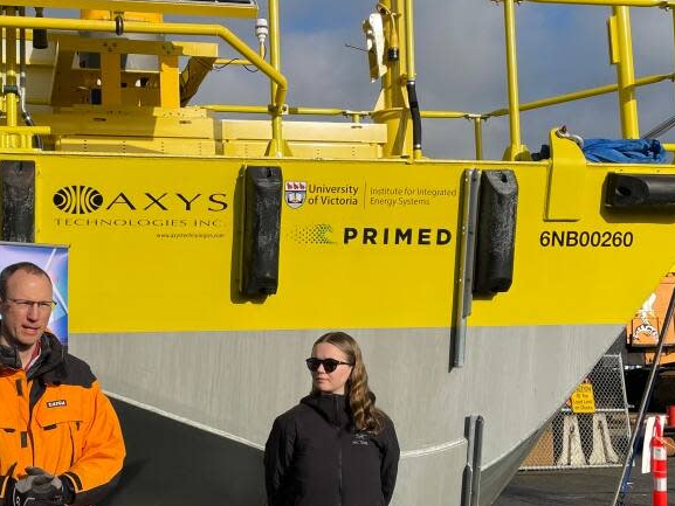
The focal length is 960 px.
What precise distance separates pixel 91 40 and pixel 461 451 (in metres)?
3.00

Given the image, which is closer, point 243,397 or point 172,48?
point 243,397

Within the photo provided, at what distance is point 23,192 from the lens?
3850 millimetres

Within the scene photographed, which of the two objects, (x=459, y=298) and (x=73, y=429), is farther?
(x=459, y=298)

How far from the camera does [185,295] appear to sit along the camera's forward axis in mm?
4229

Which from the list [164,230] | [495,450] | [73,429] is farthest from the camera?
[495,450]

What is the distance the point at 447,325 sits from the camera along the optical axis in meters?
4.70

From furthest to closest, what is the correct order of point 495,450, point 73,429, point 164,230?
point 495,450 > point 164,230 > point 73,429

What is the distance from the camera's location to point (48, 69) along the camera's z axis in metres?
5.71

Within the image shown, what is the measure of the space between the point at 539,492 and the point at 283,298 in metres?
7.86

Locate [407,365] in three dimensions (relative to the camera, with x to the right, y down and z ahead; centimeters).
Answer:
(33, 54, 465)

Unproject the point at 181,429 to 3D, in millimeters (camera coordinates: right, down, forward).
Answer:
(-709, 806, 4290)

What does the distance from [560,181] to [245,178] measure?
1.55m

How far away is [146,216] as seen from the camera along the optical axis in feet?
13.5

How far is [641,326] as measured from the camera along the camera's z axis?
783 inches

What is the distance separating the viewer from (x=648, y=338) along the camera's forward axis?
794 inches

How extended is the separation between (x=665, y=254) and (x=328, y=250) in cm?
182

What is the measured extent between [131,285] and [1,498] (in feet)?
5.12

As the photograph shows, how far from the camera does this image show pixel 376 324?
4.57 m

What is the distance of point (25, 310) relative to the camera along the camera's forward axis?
2861mm

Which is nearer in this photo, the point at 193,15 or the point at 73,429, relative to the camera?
the point at 73,429

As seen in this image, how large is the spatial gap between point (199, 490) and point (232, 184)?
1.49 m

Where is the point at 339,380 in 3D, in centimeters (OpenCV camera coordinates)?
(0, 46, 348)
